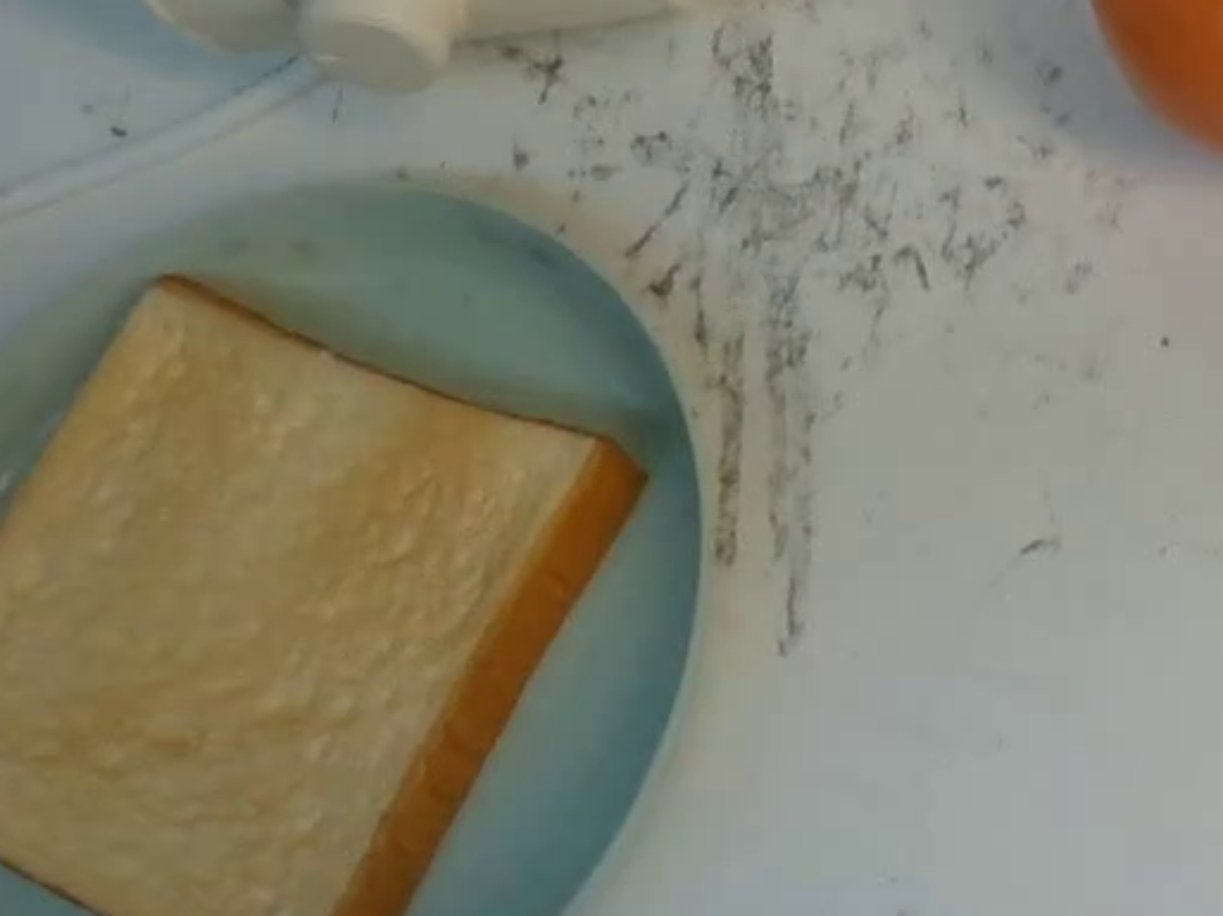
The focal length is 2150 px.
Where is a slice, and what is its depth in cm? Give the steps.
Position in the image: (205, 686)
Edge pixels: (85, 905), (396, 382)
Size in pixels = √((396 − 85)² + (905 − 382)²) = 608 px
Real size ≈ 11.1 cm
Depth = focal length × real size ÷ size in pixels = 2150 × 11.1 ÷ 608 = 39.3 cm
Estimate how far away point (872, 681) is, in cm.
38.0
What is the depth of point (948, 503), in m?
0.390
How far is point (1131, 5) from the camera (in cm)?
36.7
